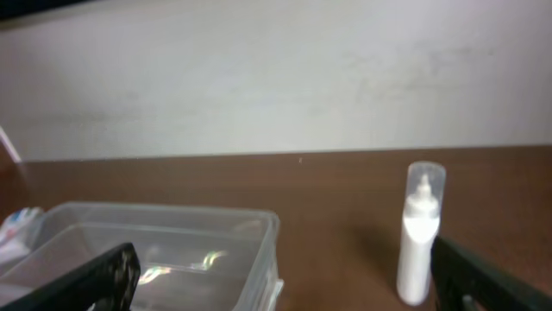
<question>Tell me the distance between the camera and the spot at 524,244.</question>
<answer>33.2 centimeters</answer>
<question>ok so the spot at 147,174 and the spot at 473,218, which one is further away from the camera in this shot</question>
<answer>The spot at 147,174</answer>
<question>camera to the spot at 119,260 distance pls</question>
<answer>8.2 centimeters</answer>
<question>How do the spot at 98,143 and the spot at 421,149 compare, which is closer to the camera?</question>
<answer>The spot at 421,149</answer>
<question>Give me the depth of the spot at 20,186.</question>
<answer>71.4 centimeters</answer>
